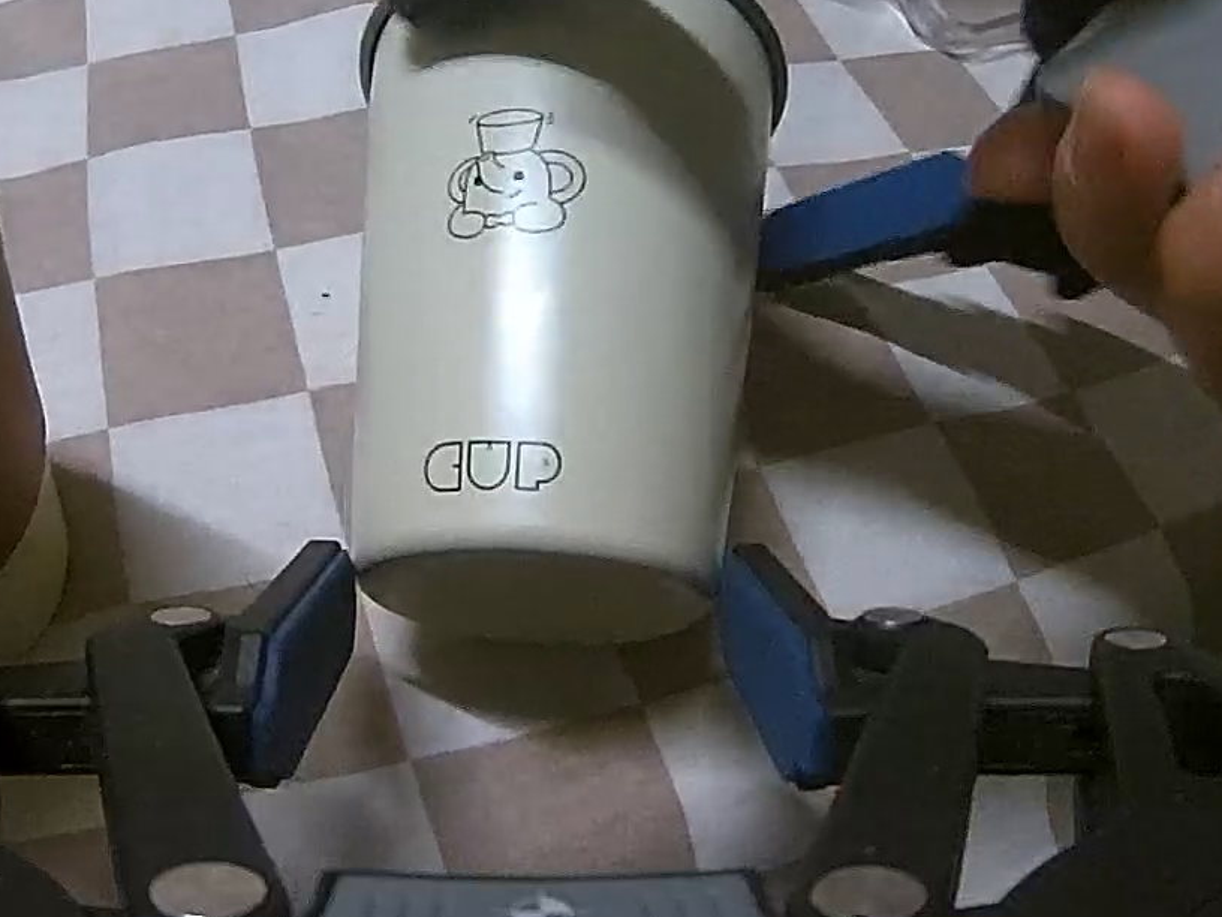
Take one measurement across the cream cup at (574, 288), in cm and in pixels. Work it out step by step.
Physical size ≈ 5.6 cm
Edges: (360, 281), (753, 294)
Apparent size = √((753 − 360)² + (294 − 281)²) = 393 px
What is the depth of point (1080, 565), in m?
0.21
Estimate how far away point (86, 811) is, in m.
0.16
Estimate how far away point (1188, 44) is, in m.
0.11
